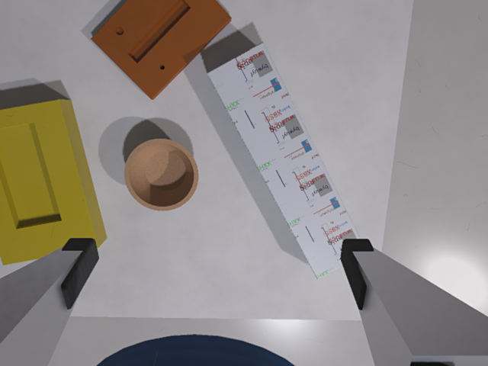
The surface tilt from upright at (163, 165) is 90°.
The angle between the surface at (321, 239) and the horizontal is 0°.
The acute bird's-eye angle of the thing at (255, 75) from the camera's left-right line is 62°.
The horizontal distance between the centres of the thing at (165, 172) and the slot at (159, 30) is 5.2 inches.
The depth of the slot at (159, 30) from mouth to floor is 0.3 inches.
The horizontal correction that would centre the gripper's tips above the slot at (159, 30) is 5.4 inches.
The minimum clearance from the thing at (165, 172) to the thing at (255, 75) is 1.9 inches.
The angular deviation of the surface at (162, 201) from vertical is 19°.
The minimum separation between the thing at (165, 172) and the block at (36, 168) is 1.6 inches.
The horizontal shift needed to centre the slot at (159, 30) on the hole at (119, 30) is 1.4 inches.
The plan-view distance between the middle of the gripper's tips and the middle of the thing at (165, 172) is 2.2 inches.
